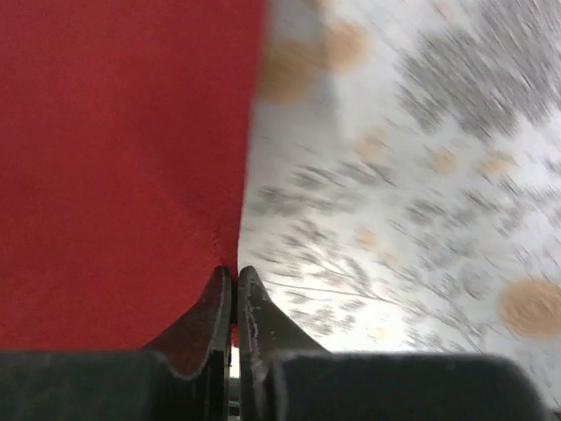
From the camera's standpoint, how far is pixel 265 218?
0.33m

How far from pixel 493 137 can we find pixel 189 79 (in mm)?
209

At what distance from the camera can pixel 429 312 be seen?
298 mm

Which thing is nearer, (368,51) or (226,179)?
(368,51)

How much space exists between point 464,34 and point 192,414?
0.920 feet

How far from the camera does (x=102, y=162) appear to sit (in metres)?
0.33

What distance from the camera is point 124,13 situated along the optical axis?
31.6 centimetres

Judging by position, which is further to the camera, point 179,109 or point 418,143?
point 179,109

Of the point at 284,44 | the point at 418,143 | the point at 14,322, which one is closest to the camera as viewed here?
the point at 418,143

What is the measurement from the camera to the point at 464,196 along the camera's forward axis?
28.0 centimetres

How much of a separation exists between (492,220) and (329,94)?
13.2cm

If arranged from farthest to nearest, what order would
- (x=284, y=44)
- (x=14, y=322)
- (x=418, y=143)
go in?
(x=14, y=322) > (x=284, y=44) > (x=418, y=143)

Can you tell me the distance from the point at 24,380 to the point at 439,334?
0.995ft

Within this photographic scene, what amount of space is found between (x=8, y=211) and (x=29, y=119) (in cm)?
7.9

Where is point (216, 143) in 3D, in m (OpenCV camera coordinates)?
(-0.050, -0.052, 0.334)

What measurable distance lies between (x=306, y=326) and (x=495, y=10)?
0.784 ft

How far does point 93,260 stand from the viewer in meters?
0.34

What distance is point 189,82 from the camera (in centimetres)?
32.2

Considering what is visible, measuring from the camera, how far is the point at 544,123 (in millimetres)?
261

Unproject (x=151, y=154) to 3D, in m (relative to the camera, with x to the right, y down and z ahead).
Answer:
(-0.101, -0.044, 0.332)

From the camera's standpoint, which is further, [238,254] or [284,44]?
[238,254]

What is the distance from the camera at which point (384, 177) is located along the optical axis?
0.30 metres

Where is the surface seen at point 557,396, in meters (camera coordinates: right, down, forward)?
(0.170, 0.115, 0.277)
